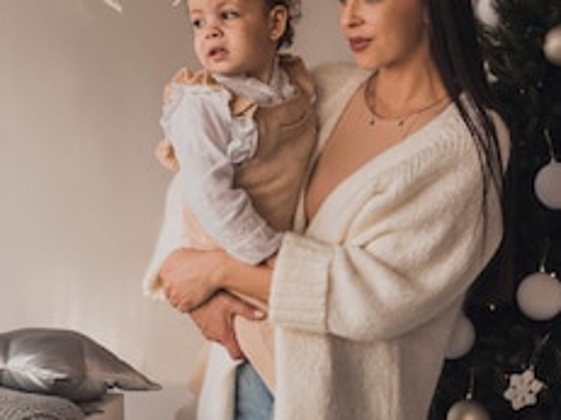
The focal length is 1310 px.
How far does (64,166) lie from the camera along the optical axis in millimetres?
3119

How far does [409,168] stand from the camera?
5.83 feet

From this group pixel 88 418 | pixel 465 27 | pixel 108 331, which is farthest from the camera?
pixel 108 331

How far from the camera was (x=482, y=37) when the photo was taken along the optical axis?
7.04 feet

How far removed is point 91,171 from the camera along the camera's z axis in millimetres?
3135

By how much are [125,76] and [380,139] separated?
4.46 ft

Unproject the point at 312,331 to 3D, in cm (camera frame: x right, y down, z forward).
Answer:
(4, 17, 180)

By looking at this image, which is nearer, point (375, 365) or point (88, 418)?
point (375, 365)

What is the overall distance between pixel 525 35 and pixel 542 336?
49cm

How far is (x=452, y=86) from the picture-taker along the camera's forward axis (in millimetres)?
1843

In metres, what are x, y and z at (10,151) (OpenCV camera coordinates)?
(-0.63, -0.14, 3.09)

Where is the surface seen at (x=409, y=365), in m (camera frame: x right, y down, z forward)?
(0.19, 0.22, 1.89)

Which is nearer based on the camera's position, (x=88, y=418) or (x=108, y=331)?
(x=88, y=418)

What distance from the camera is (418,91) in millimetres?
1872

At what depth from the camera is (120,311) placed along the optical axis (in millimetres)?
3218

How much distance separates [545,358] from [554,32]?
0.53 metres

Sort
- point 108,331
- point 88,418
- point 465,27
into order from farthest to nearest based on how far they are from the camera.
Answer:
point 108,331 → point 88,418 → point 465,27

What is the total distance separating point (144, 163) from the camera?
318cm

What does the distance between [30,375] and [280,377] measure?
688 mm

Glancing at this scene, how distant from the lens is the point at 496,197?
187 centimetres

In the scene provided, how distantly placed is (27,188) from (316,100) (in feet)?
4.24

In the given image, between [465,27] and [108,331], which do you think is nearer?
[465,27]

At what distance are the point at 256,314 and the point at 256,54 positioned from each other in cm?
37
